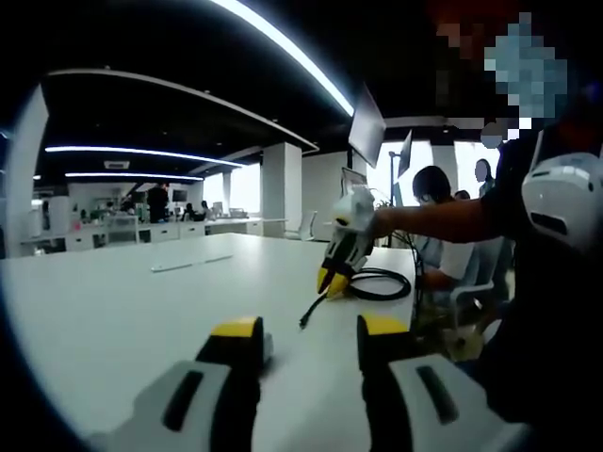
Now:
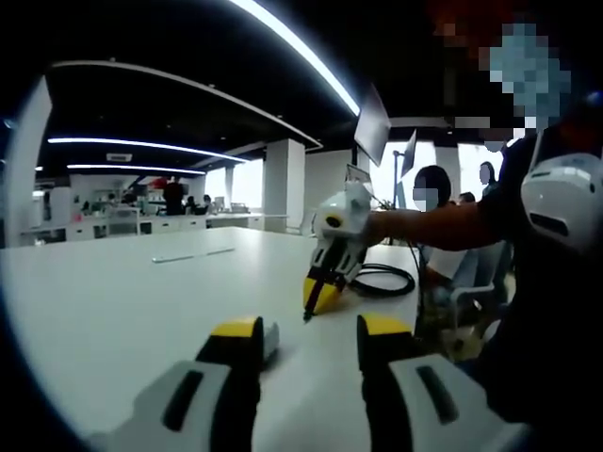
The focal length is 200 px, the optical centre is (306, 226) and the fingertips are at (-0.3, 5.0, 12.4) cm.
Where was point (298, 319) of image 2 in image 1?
[294, 325]
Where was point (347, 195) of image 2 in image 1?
[352, 198]
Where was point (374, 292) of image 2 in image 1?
[370, 296]
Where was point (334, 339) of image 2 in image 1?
[333, 340]
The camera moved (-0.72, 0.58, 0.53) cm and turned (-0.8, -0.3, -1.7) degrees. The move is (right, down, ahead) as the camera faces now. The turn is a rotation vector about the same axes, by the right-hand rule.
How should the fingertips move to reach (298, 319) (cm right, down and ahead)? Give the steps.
In image 1: (294, 325)
Lens distortion: small
With the camera's turn undone = (294, 325) rotated by (0.8, 0.3, 1.7) degrees = (292, 321)
Shift in x = 292 - 298 = -6 px, too small to triangulate
Estimated depth ≈ 25.1 cm
Right of the camera ≈ -1.2 cm
Down from the camera ≈ 12.7 cm
From the fingertips = (right, down, depth) - fingertips = (-1.2, 12.7, 25.1) - (-0.3, 5.0, 12.4) = (-0.9, 7.7, 12.7) cm
Is that point where the fingertips would close? no
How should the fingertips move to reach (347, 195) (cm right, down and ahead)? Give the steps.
In image 1: (352, 198)
Lens distortion: small
With the camera's turn undone = (352, 198) rotated by (0.8, 0.3, 1.7) degrees = (354, 197)
Shift in x = 354 - 347 = 7 px, too small to triangulate
Estimated depth ≈ 29.6 cm
Right of the camera = (x - centre x) * depth / focal length = (347 - 306) * 29.6 / 200 = 6.1 cm
Down from the camera = (y - centre y) * depth / focal length = (195 - 226) * 29.6 / 200 = -4.6 cm
From the fingertips = (right, down, depth) - fingertips = (6.1, -4.6, 29.6) - (-0.3, 5.0, 12.4) = (6.4, -9.6, 17.2) cm
Is that point where the fingertips would close? no
